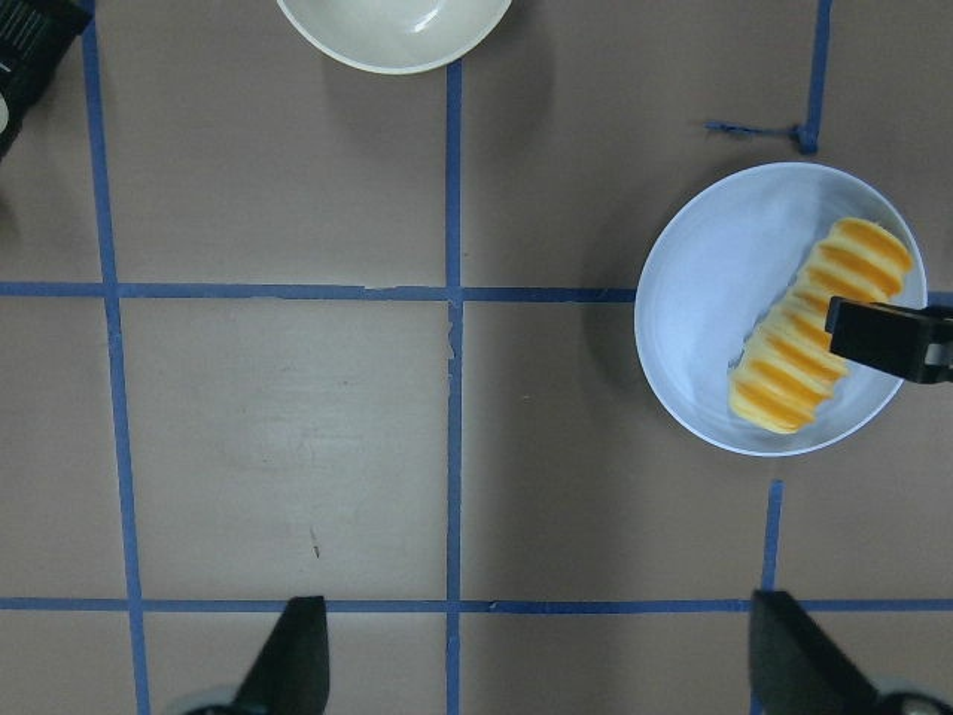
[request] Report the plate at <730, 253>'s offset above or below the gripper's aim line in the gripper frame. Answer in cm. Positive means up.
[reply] 9.5
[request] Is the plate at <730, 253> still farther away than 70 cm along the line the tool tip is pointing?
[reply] no
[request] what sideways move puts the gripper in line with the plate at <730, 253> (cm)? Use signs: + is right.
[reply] 16.0
